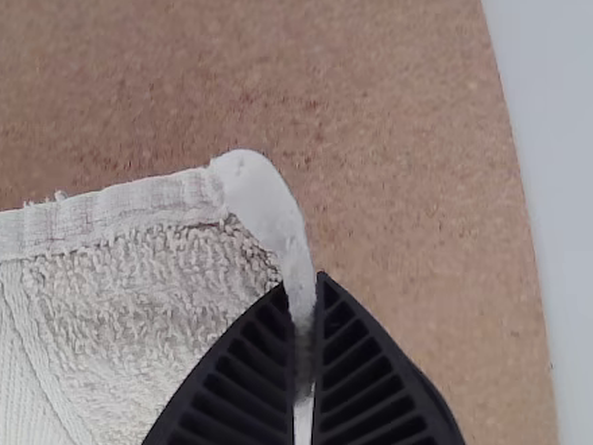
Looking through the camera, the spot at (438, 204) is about 219 mm away.
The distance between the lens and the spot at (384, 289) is 215 mm.
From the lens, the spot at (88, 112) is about 237 mm away.
